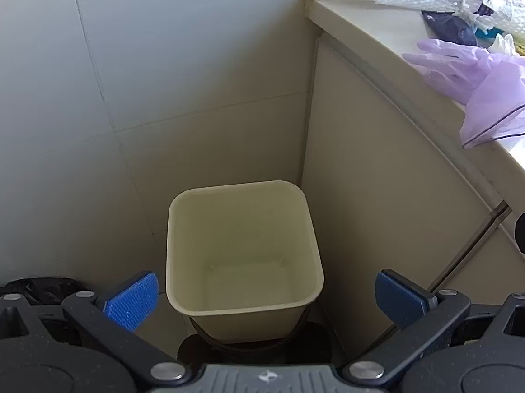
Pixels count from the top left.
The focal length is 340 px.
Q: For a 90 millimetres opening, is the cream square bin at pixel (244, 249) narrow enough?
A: no
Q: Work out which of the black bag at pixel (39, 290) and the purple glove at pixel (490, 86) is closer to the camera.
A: the purple glove
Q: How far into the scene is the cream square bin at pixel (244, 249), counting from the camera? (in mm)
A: 650 millimetres
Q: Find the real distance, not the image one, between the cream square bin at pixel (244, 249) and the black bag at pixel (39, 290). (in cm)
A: 52.0 centimetres
